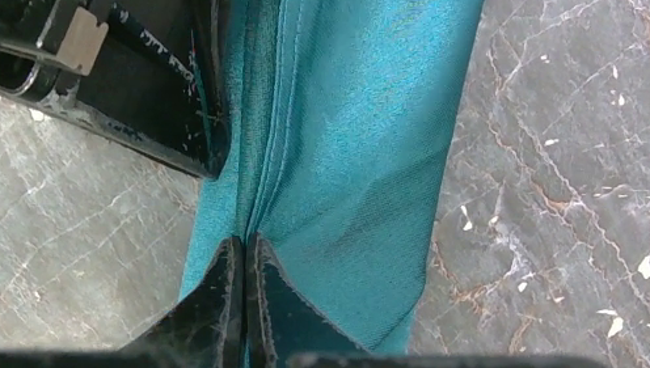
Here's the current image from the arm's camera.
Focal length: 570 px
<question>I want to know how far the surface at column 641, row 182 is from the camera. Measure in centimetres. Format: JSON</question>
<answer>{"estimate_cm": 22.8}</answer>
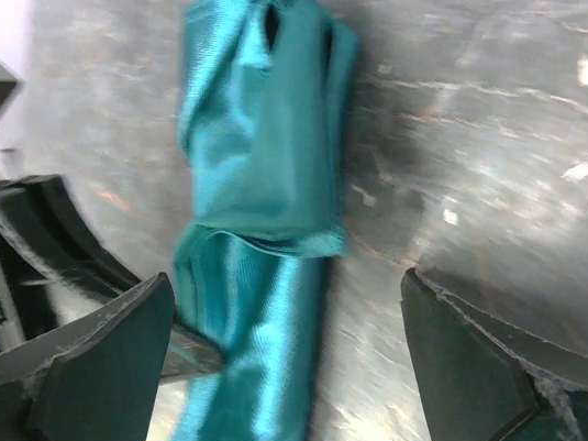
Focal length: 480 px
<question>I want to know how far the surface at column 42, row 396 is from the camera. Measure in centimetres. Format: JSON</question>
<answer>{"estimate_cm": 7.1}</answer>
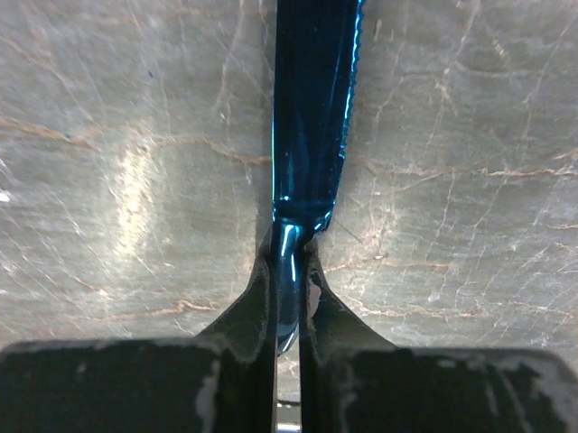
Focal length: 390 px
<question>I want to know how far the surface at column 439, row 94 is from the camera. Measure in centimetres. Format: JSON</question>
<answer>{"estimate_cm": 9.8}</answer>
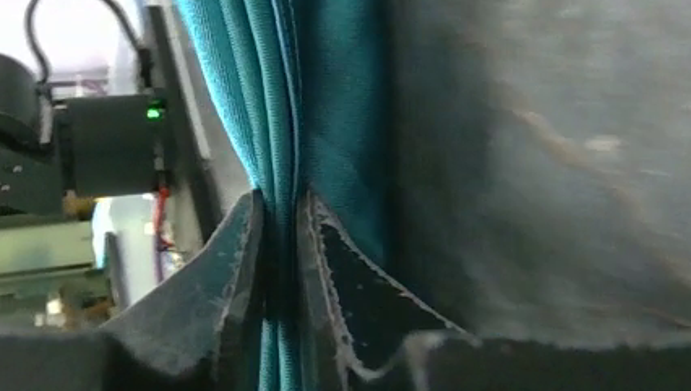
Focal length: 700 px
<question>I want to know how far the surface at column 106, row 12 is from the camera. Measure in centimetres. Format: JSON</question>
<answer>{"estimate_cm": 70.7}</answer>
